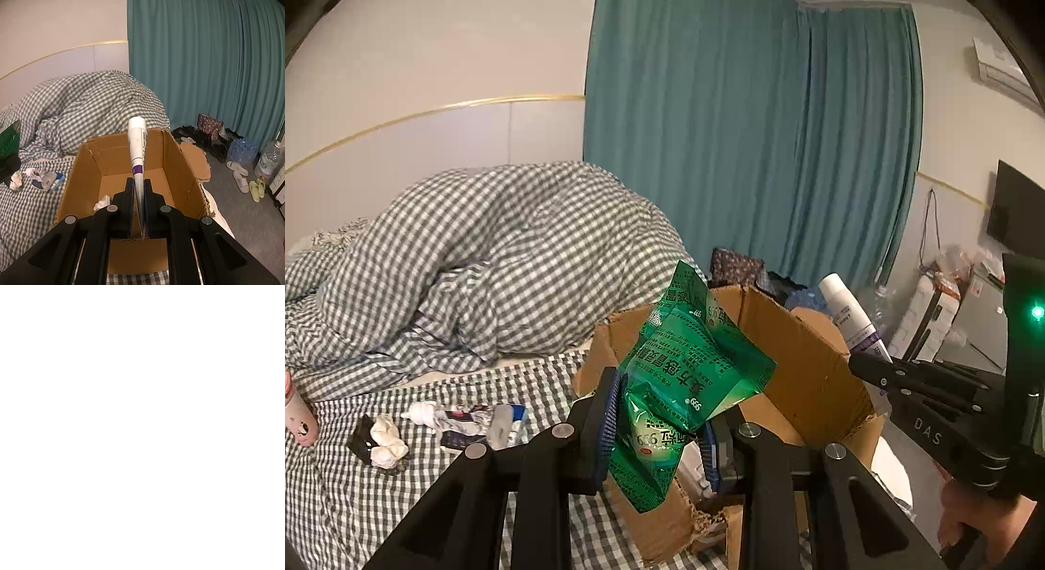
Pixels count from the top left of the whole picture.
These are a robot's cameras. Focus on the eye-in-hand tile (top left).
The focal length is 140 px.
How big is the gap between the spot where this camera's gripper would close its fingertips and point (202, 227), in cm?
7.9

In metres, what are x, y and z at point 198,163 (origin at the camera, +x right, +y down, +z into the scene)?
(0.104, 0.038, 0.238)

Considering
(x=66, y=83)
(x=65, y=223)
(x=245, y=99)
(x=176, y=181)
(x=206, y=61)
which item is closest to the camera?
(x=65, y=223)

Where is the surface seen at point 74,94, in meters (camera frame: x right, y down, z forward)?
(-0.290, -0.209, 0.502)

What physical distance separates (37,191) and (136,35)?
1467 mm

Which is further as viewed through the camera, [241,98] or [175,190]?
[241,98]

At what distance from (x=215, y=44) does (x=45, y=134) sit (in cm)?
191.8

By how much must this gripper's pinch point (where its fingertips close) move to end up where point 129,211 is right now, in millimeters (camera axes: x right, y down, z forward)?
(-5, 2, -51)

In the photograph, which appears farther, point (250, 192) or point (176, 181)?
point (250, 192)

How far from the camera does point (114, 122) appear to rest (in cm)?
51.5

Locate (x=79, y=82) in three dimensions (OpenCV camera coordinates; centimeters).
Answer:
(-27.1, -26.5, 50.1)

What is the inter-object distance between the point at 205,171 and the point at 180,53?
58.40 inches

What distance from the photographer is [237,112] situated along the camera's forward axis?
1.70 metres

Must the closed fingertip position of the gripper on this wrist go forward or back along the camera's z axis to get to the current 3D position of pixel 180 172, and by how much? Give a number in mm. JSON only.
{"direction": "forward", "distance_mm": 161}

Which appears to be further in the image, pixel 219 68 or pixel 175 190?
pixel 219 68

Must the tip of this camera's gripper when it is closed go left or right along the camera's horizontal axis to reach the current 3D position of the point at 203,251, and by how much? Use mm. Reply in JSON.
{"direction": "right", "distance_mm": 35}

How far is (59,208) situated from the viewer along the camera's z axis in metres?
0.18

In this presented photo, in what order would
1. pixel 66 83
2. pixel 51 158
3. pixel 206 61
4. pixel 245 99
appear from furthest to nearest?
pixel 245 99 > pixel 206 61 > pixel 51 158 > pixel 66 83

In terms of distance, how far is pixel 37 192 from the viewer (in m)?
0.36

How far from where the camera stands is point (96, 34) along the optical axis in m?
0.92

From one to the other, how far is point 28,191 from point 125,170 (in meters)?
0.40

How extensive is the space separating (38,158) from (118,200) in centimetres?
66.6

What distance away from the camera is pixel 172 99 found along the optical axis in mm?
1542

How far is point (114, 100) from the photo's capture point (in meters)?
0.53

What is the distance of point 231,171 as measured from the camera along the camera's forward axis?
120.4 centimetres

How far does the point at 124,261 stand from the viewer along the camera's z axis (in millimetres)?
209

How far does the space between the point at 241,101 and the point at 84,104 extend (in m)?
2.08
